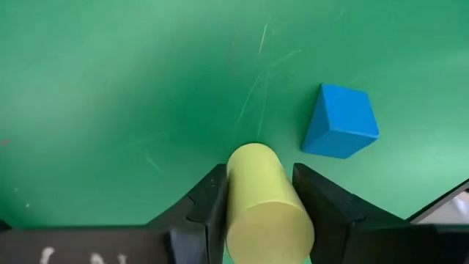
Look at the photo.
I'm about to grab the blue block at (340, 122). How wide is it, in inches? Tell me briefly.
About 1.3 inches.
Out of the pale yellow cylinder block at (267, 213) and the blue block at (340, 122), which is closer in? Tell me briefly.
It's the pale yellow cylinder block.
